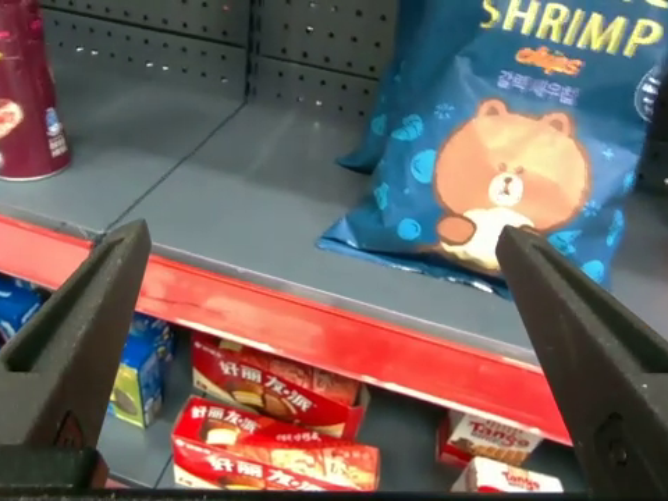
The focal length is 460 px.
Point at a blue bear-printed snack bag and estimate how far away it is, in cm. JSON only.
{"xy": [521, 160], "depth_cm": 26.6}
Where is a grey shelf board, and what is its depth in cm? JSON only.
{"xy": [137, 120], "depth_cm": 45.5}
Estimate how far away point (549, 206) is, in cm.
26.8
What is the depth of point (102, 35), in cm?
52.7
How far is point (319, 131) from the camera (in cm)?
48.2
